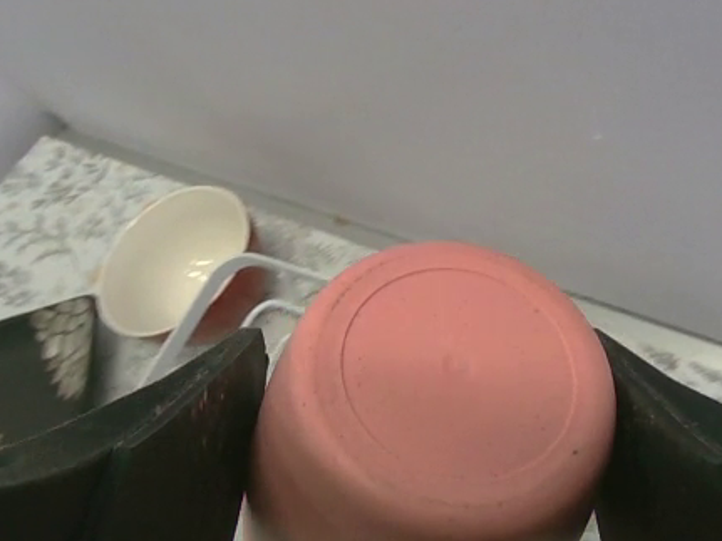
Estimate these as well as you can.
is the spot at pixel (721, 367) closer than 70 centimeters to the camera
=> yes
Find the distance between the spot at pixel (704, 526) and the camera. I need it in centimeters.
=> Roughly 7.7 centimeters from the viewpoint.
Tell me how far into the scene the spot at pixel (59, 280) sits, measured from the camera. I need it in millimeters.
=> 590 millimeters or so.
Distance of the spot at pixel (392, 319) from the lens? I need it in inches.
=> The spot at pixel (392, 319) sits about 4.5 inches away.
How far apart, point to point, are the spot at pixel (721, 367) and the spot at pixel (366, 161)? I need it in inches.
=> Approximately 9.5 inches.
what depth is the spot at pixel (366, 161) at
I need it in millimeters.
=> 421 millimeters from the camera.
